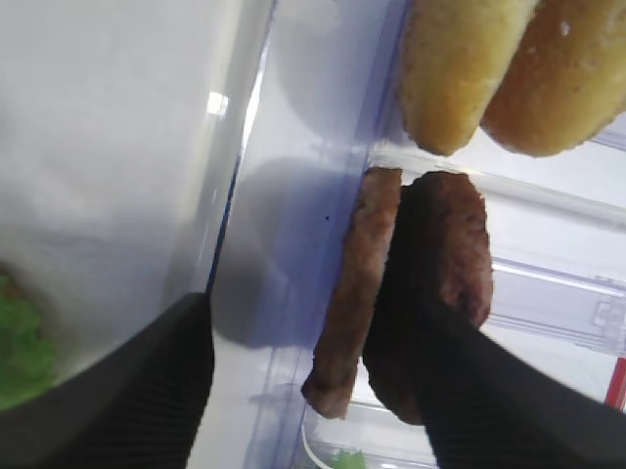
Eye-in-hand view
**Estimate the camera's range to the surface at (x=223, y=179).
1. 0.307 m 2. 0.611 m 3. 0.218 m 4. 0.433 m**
3

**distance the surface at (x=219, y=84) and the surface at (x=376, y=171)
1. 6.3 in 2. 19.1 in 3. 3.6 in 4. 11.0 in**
3

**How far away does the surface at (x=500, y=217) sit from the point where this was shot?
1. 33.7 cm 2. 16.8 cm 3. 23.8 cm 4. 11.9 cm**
3

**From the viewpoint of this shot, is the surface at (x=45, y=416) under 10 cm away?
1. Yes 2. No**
1

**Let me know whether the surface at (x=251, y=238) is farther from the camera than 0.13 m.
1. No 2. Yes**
2

